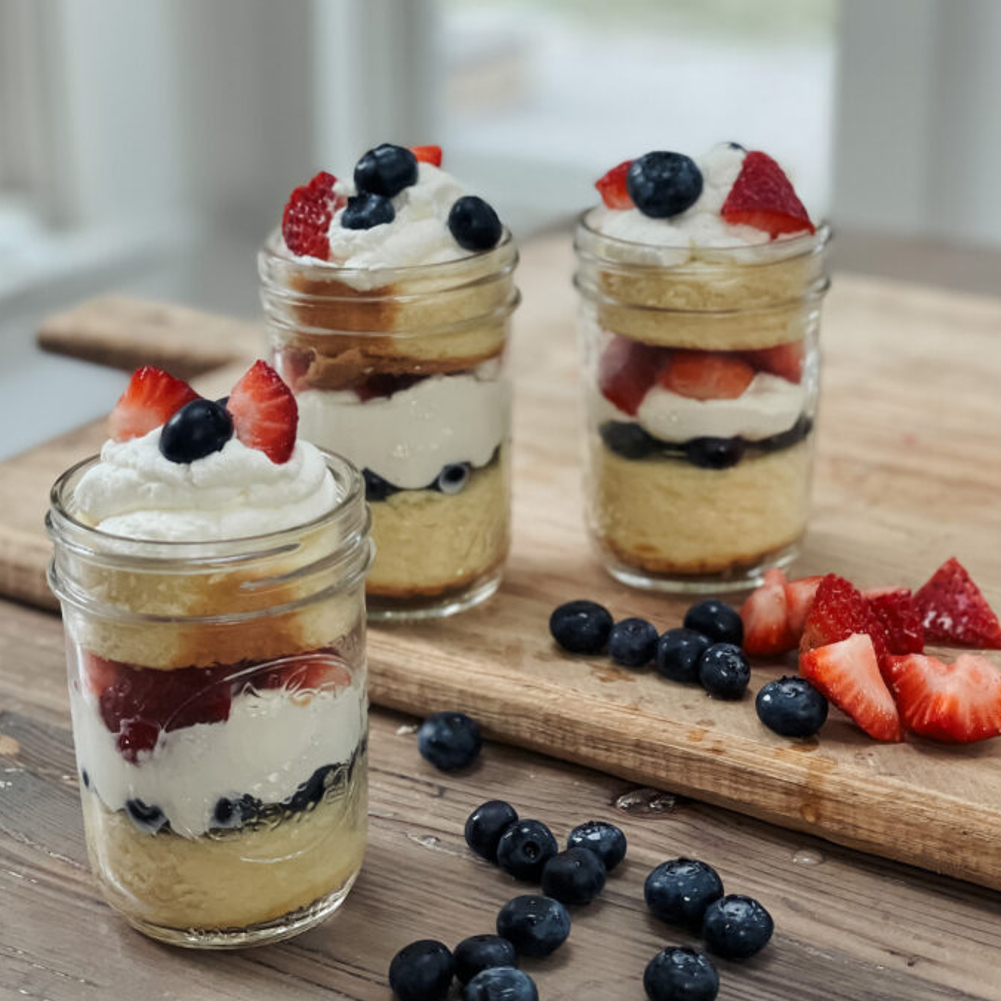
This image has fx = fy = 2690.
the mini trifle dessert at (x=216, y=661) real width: 66 mm
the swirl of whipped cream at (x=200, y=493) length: 59 mm
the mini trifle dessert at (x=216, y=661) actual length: 128 mm
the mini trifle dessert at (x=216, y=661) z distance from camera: 600 mm
